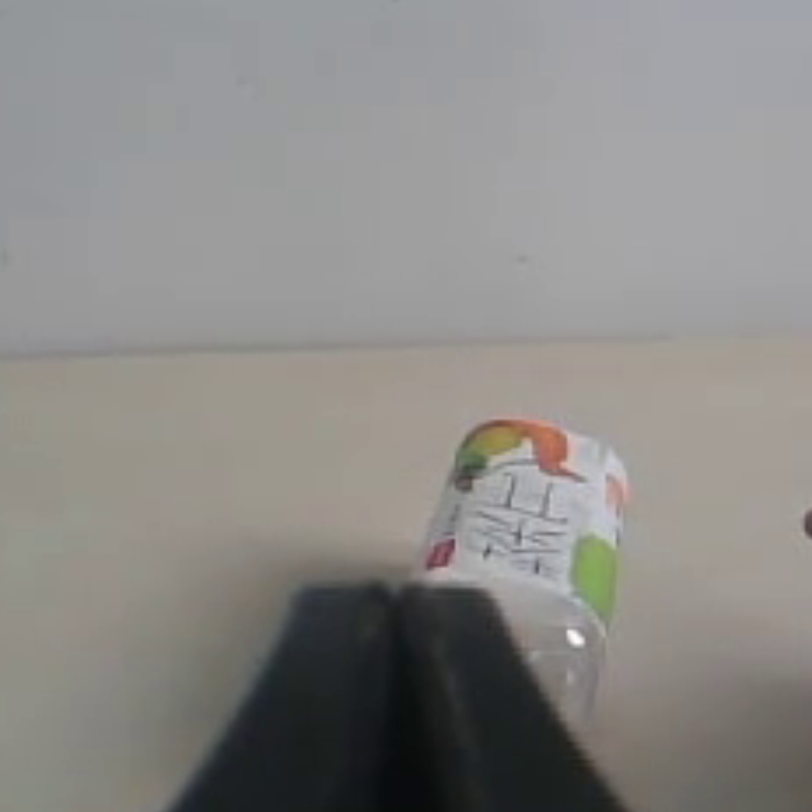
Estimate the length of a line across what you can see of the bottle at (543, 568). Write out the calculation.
Actual size ≈ 5.6 cm
Opposite edges: (429, 540), (613, 585)
Size in the image = √((613 − 429)² + (585 − 540)²) = 189 px
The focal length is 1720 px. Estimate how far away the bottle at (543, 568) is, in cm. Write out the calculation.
Distance = focal length × actual size / size in the image = 1720 × 5.6 / 189 = 51.0 cm
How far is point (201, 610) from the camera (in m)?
0.55
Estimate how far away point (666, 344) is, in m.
0.85
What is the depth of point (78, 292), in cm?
70.6
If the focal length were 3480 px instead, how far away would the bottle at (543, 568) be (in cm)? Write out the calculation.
Distance = focal length × actual size / size in the image = 3480 × 5.6 / 189 = 103.1 cm
